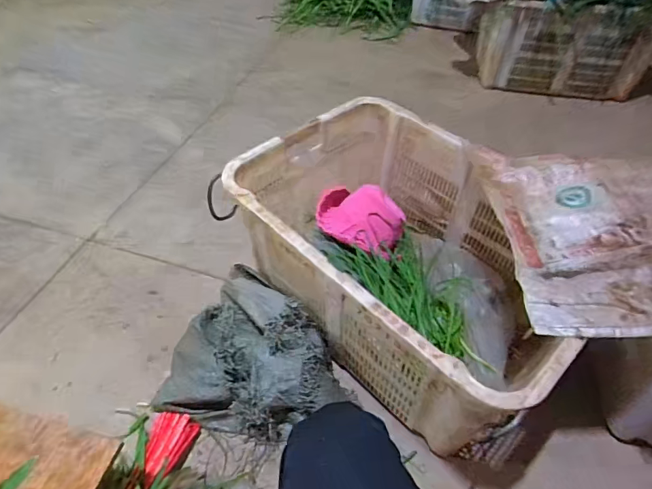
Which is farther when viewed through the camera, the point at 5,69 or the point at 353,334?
the point at 5,69

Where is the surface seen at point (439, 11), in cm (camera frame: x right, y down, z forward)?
(66.6, -136.5, 254.0)

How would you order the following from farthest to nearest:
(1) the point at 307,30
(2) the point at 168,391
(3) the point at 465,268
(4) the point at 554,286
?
(1) the point at 307,30 > (3) the point at 465,268 > (2) the point at 168,391 > (4) the point at 554,286

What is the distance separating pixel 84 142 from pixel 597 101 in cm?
245.1

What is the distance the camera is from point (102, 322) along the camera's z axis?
1.08 meters

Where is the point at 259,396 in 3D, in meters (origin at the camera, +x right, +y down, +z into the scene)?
(-0.128, 0.292, 0.833)

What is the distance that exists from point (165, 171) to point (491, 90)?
1.57m

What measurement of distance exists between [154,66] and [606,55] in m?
2.09

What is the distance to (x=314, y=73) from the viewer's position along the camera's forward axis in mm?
1826

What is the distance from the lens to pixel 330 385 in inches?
35.34

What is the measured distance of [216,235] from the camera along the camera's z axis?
1269mm

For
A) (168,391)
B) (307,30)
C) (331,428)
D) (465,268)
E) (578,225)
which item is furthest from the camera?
(307,30)

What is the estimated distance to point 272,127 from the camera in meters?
1.72

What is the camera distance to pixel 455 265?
0.97m

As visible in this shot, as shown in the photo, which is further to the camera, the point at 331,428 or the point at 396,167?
the point at 396,167

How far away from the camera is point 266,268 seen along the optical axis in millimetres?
1010

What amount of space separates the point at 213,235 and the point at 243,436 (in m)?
0.58

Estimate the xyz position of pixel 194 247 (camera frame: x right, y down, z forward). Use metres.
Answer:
(-0.394, 0.009, 1.293)

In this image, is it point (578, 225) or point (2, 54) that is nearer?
point (578, 225)

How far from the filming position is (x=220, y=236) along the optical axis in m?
1.26

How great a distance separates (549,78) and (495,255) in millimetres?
1434

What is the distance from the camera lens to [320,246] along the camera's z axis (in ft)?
3.44

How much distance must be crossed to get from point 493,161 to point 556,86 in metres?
1.50
